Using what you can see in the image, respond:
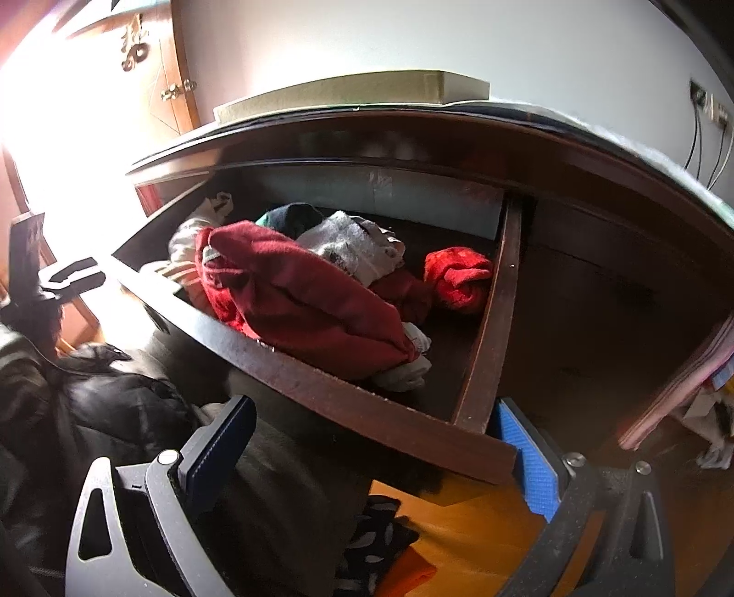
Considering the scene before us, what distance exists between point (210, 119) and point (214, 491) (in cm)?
135.9

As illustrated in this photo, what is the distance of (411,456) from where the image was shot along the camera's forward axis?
0.079m

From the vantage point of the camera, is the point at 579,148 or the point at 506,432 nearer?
the point at 506,432

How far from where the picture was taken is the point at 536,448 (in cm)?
7.0

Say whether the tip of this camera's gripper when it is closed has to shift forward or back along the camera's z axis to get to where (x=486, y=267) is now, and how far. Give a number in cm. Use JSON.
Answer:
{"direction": "forward", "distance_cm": 5.6}

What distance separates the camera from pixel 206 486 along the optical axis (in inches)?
2.52

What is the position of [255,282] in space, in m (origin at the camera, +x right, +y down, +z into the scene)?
(-0.061, -0.018, 0.140)

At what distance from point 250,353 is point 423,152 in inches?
6.85

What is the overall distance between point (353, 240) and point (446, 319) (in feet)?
0.296

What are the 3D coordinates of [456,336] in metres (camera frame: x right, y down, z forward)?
(0.063, 0.015, 0.200)

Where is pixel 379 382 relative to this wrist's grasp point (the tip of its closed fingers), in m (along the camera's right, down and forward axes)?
(0.004, 0.002, 0.031)

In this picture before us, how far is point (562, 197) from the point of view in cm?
15.3

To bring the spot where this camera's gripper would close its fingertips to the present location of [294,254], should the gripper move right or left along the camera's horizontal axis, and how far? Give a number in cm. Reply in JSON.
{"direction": "left", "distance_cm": 3.9}

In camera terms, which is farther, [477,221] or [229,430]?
[477,221]

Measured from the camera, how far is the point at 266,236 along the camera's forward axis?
0.143m

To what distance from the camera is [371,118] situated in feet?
0.551

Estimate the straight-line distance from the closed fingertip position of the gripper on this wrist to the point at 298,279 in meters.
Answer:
0.065

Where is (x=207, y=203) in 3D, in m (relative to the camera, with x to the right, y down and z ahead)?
(-0.222, -0.152, 0.314)

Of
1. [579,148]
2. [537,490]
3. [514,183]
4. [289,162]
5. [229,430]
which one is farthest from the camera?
[289,162]

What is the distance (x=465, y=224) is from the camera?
0.278 meters

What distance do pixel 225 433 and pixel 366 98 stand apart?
230mm

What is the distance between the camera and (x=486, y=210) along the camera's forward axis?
25.2 centimetres

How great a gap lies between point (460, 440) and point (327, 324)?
8.8 centimetres

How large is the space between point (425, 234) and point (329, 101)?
16.9 cm

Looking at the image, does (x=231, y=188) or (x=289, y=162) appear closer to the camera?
(x=289, y=162)

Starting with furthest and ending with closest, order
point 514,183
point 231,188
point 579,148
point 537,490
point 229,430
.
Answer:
point 231,188, point 514,183, point 579,148, point 229,430, point 537,490

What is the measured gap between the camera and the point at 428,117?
0.152m
